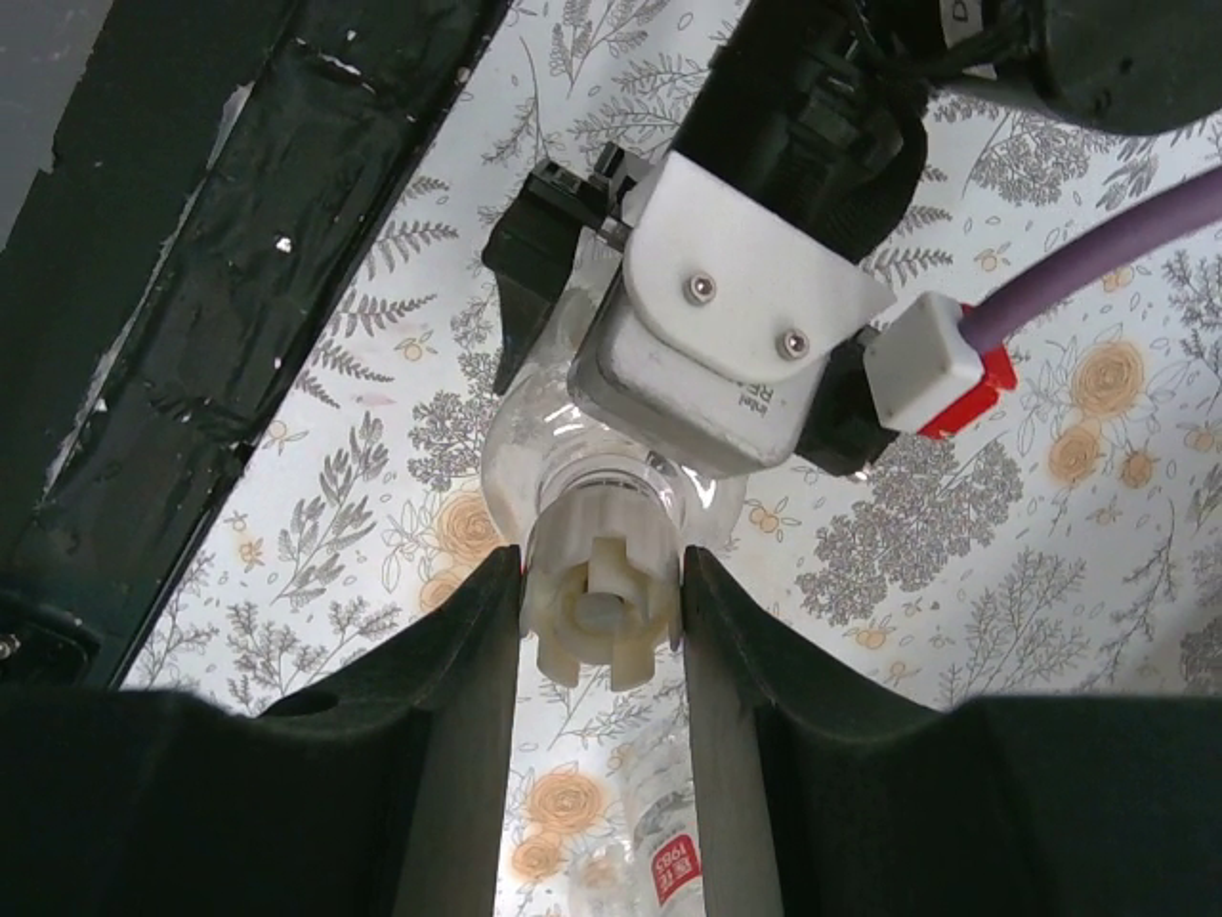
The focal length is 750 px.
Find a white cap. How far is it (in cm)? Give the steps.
Location: (600, 602)
Endpoints: (600, 484), (600, 663)
Size in pixels = 663 - 484 = 179 px
Actual size: about 3.6 cm
Depth = focal length * actual size / size in pixels = 750 * 3.6 / 179 = 15.1 cm
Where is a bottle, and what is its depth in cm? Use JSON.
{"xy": [604, 514], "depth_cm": 14.9}
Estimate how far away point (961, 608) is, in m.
0.41
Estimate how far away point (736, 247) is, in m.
0.13
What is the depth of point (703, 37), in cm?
31.5
